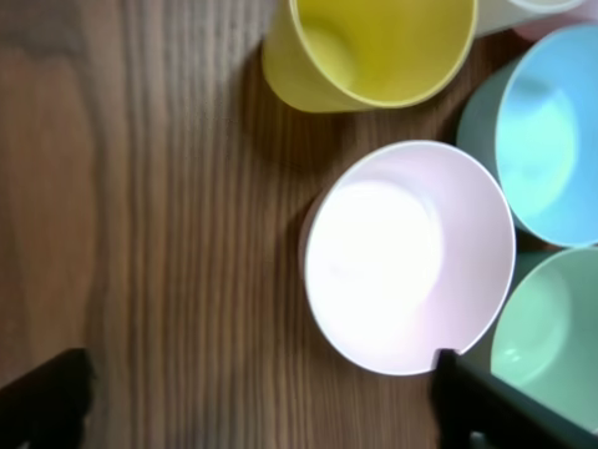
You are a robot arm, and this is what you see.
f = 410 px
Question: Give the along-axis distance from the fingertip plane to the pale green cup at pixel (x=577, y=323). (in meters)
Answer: 0.152 m.

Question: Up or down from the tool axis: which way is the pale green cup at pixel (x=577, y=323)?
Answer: Down.

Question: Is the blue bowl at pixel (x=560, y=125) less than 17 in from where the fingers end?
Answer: Yes.

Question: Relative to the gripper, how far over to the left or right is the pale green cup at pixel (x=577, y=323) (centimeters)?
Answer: 22.0 cm right.

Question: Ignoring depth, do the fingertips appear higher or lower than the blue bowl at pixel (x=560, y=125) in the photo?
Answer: Lower.

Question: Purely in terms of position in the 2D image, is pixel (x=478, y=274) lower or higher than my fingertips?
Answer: Higher.

